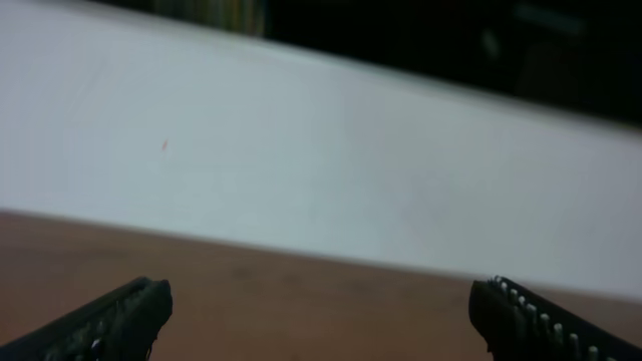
the spot at pixel (x=34, y=90) distance from lens: 53.8 centimetres
the spot at pixel (x=113, y=285) distance from lens: 43.8 centimetres
the spot at pixel (x=427, y=124) distance from lens: 62.4 centimetres
the spot at pixel (x=571, y=276) distance from lens: 73.4 centimetres
the spot at pixel (x=90, y=289) distance from lens: 42.0 centimetres
the spot at pixel (x=179, y=235) distance from lens: 61.2 centimetres
straight-line distance the spot at pixel (x=179, y=235) to the spot at pixel (x=427, y=124): 51.7 centimetres
sensor-to-spot at pixel (x=15, y=237) distance: 49.7 centimetres
